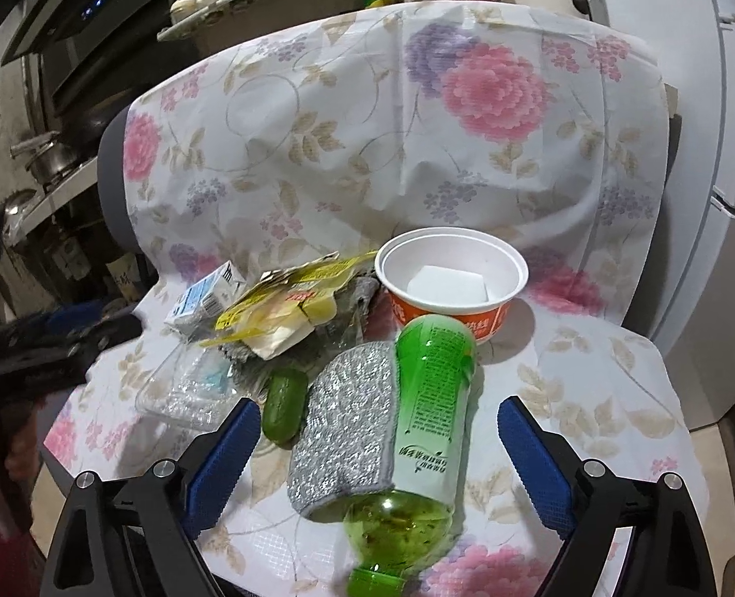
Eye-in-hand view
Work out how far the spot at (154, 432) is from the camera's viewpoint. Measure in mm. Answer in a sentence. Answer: The camera sees the spot at (154, 432) at a depth of 247 mm.
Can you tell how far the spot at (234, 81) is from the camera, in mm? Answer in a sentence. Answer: The camera is separated from the spot at (234, 81) by 293 mm.
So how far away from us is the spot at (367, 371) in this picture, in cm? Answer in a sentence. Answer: The spot at (367, 371) appears at a camera distance of 23.3 cm.
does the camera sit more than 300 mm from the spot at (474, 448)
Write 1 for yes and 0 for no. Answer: 0
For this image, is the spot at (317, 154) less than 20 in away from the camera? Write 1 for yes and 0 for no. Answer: 1
